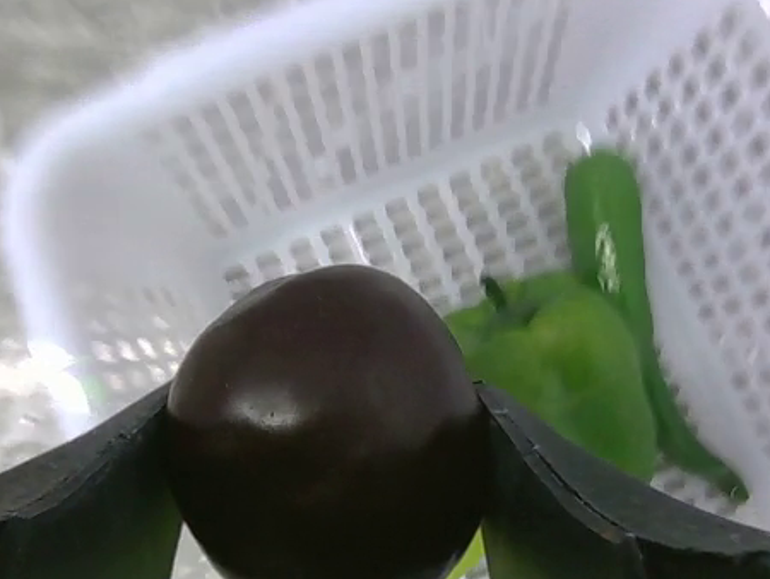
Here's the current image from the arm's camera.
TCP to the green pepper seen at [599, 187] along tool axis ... 139 mm.
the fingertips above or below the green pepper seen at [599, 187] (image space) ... Below.
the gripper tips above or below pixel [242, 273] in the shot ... Below.
